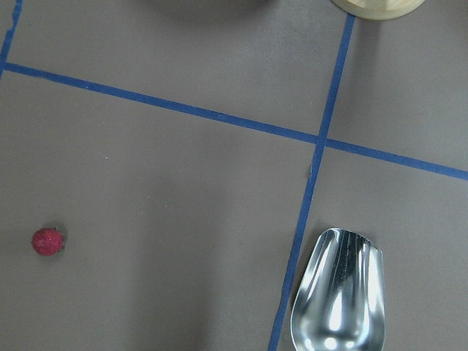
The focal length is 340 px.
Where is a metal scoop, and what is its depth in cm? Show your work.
Location: (338, 310)
Endpoints: (299, 289), (384, 289)
Size in the image = 384 - 299 = 85 px
Real size: about 9.3 cm
Depth = focal length * real size / size in the image = 340 * 9.3 / 85 = 37.2 cm
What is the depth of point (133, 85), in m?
0.408
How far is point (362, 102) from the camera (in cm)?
40.1
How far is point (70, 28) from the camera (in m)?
0.414
